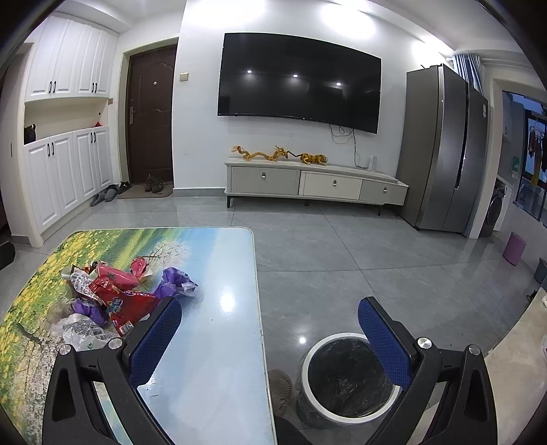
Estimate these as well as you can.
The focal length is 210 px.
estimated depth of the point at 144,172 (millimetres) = 2456
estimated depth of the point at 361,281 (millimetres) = 1083
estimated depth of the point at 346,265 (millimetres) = 1207
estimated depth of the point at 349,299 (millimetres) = 962
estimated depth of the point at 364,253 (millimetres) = 1343
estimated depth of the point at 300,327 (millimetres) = 806
